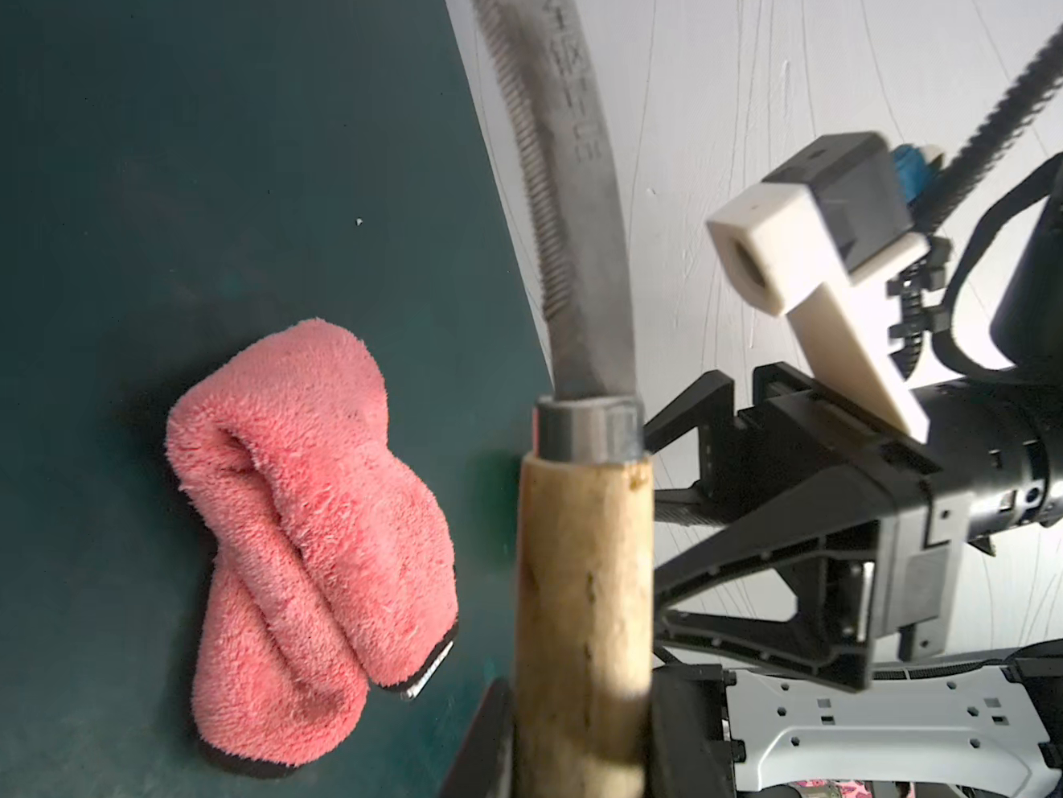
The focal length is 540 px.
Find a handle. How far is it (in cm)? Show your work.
Location: (565, 736)
Endpoints: (514, 679), (649, 681)
Span in pixels = √((649 − 514)² + (681 − 679)²) = 135 px
Real span ≈ 1.7 cm
Depth = focal length × real span / span in pixels = 540 × 1.7 / 135 = 6.8 cm
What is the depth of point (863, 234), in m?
0.151
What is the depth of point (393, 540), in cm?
20.0
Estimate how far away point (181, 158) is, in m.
0.213
